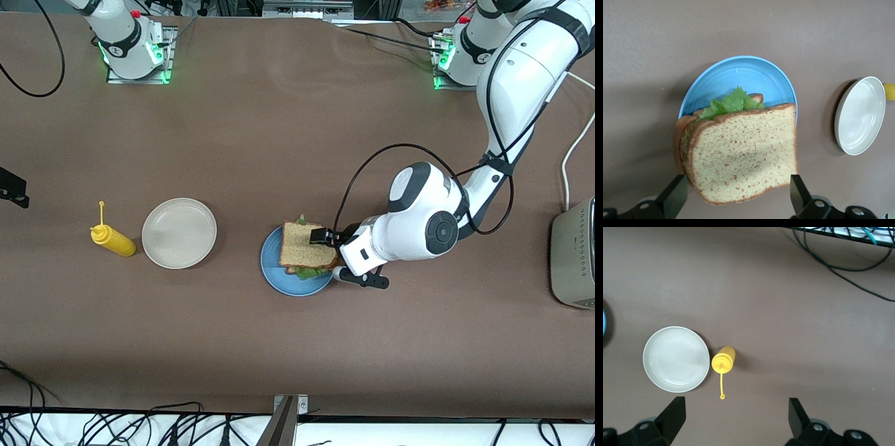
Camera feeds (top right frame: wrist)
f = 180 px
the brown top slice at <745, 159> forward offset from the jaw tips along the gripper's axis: 46 mm
